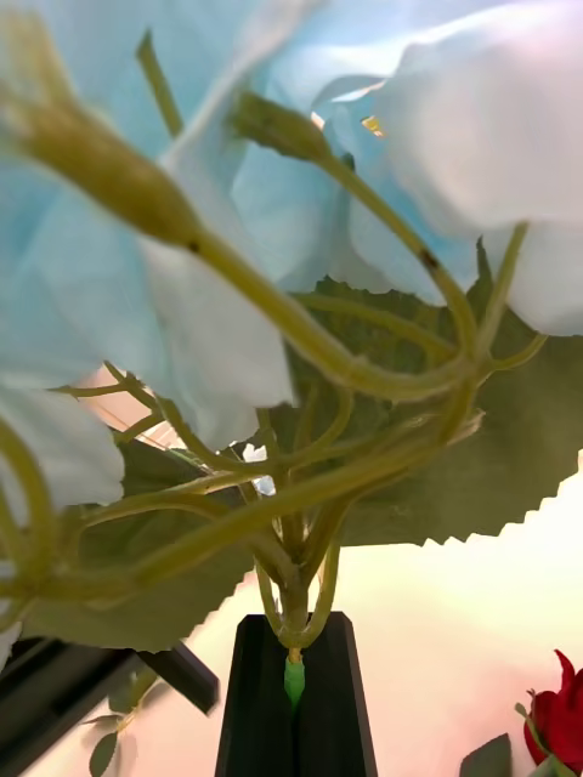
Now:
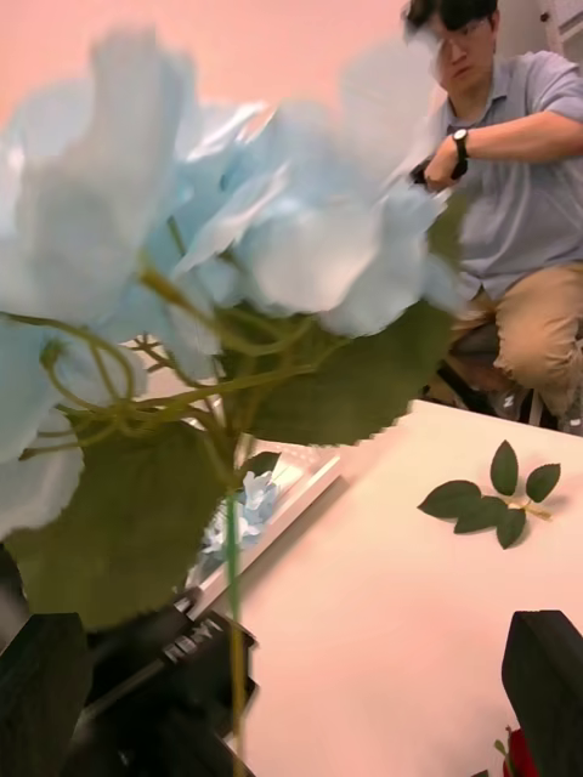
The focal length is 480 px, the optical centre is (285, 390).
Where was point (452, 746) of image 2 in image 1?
[470, 710]
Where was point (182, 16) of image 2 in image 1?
out of view
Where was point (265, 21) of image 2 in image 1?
out of view
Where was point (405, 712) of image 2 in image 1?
[419, 678]
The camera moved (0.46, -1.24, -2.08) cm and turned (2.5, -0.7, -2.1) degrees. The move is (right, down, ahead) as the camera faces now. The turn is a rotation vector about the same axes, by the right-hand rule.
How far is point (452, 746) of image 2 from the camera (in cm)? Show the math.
Same point in image 1: (470, 710)
Lens distortion: too large to triangulate
Depth ≈ 34.5 cm
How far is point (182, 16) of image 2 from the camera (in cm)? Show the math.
Same point in image 1: out of view, so can't triangulate
Depth ≈ 114.3 cm
